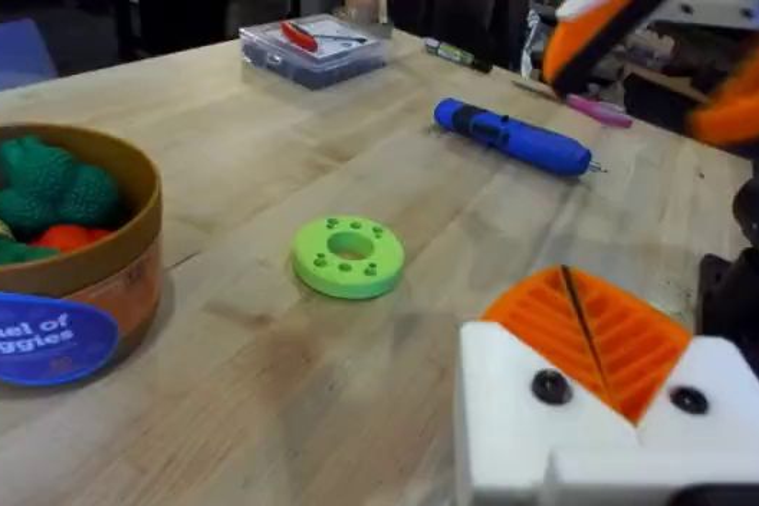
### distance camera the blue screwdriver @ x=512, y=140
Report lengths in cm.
around 64.9 cm

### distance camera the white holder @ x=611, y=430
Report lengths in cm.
around 10.1 cm

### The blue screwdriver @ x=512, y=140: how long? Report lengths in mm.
around 209 mm

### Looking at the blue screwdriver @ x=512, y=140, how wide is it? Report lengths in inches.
around 1.8 in

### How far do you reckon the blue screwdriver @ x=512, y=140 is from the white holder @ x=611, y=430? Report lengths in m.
around 0.581 m

